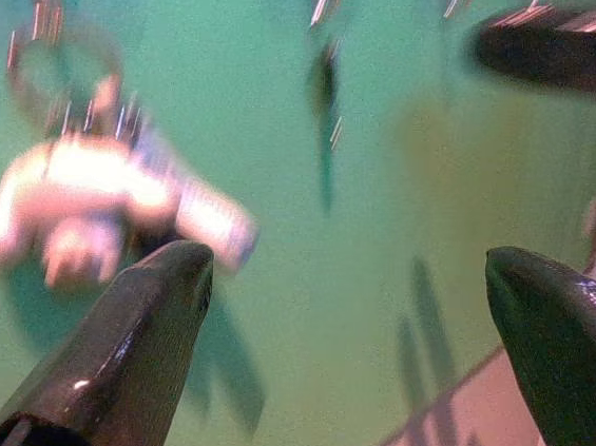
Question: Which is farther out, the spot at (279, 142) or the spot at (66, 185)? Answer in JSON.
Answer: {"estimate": "spot at (279, 142)"}

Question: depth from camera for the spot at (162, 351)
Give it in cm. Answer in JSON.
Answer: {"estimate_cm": 7.3}

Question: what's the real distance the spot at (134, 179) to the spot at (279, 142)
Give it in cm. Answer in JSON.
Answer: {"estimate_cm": 7.2}

